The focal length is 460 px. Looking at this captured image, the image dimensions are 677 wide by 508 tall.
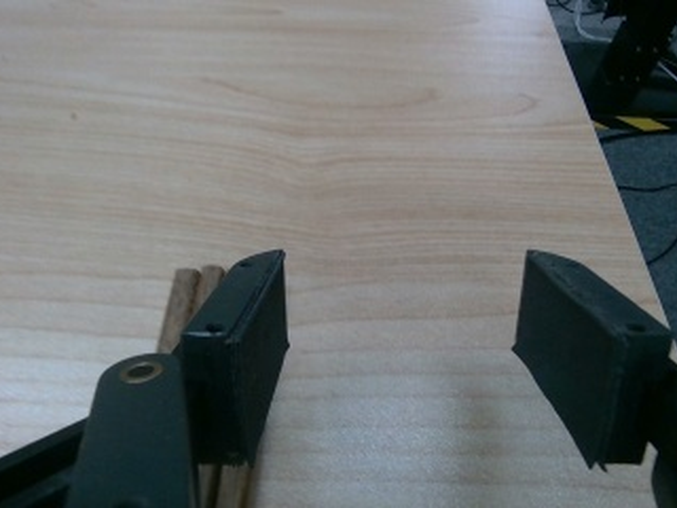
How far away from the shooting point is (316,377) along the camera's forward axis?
0.406ft

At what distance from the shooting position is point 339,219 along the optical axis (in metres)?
0.15

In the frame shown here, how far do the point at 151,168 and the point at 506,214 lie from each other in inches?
5.00

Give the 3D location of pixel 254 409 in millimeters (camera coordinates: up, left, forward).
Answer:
(-26, 14, 77)

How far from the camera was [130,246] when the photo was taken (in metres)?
0.15

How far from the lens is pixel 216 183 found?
16.4 centimetres

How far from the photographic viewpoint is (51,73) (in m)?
0.20

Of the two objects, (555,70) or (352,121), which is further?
(555,70)

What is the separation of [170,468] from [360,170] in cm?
13.1

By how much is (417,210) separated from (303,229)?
0.130ft

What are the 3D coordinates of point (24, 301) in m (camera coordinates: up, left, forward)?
(-0.014, 0.091, 0.138)

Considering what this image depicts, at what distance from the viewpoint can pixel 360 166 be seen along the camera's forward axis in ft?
0.55

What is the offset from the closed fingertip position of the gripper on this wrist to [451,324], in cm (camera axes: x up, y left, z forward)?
(-1.2, -1.8, 2.1)

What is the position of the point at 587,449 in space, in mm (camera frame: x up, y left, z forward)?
(-33, -42, 75)

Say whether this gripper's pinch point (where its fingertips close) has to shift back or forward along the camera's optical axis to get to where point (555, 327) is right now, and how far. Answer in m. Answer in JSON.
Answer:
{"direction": "back", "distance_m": 0.028}

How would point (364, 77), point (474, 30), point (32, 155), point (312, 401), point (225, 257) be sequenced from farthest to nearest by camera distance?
1. point (474, 30)
2. point (364, 77)
3. point (32, 155)
4. point (225, 257)
5. point (312, 401)

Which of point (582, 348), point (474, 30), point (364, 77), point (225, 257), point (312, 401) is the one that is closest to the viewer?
point (582, 348)

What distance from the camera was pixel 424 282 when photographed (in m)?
0.14

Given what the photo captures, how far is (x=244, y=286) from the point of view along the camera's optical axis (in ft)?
0.28

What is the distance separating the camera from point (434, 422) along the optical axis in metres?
0.12

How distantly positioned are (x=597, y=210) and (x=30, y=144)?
208mm

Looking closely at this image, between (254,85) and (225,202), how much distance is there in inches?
2.56

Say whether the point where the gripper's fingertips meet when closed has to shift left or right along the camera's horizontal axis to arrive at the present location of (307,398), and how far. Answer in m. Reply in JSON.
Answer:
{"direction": "left", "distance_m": 0.023}

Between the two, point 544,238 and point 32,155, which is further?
point 32,155

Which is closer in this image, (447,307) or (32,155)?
(447,307)

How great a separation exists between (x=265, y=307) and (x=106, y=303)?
76 millimetres

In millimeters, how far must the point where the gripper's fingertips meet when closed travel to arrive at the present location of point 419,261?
35
